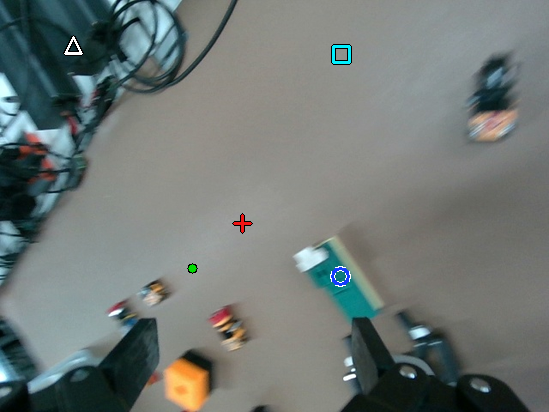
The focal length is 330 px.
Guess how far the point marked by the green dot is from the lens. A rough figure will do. 63 cm.
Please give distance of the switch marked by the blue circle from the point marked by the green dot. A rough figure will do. 31 cm.
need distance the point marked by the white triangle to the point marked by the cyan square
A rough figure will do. 44 cm.
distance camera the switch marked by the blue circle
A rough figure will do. 44 cm.
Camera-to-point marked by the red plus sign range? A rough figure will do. 54 cm.
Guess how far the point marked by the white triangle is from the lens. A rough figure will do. 54 cm.
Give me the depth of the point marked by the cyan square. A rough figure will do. 40 cm.
